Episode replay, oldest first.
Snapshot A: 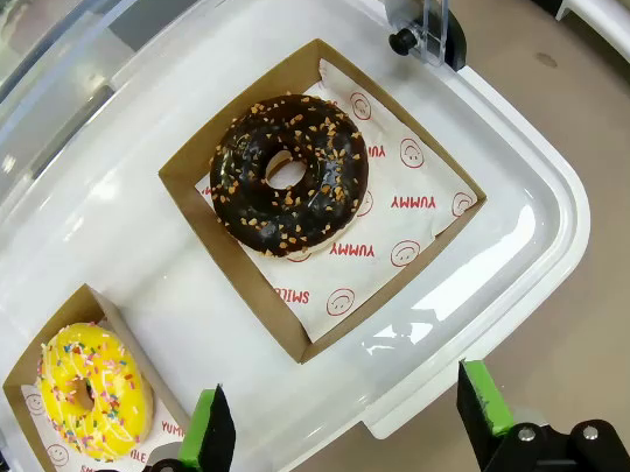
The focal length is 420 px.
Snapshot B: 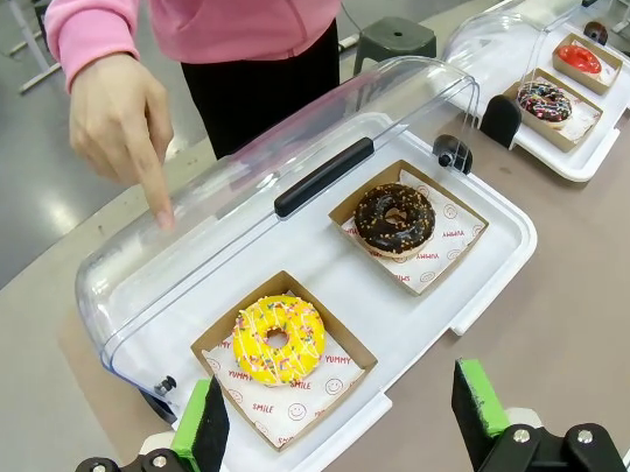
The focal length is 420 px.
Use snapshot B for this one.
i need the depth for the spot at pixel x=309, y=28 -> 64.0 centimetres
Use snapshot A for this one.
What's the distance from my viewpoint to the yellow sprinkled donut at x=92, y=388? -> 22.5 centimetres
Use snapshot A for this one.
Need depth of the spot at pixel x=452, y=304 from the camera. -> 22.4 centimetres
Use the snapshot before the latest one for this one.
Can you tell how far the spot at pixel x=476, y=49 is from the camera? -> 25.6 centimetres
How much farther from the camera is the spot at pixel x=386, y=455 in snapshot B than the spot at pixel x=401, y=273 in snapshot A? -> 15.1 centimetres
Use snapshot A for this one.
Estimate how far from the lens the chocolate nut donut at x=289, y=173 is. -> 24.5 centimetres
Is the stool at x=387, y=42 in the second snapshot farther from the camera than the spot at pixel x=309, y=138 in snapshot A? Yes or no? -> yes
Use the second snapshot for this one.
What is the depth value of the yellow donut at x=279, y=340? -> 43.6 centimetres
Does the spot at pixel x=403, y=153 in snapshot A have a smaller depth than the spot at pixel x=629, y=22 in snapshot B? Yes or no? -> yes
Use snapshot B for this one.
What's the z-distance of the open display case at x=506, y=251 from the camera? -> 46.7 centimetres
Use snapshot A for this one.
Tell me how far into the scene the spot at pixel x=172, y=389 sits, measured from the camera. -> 25.0 centimetres
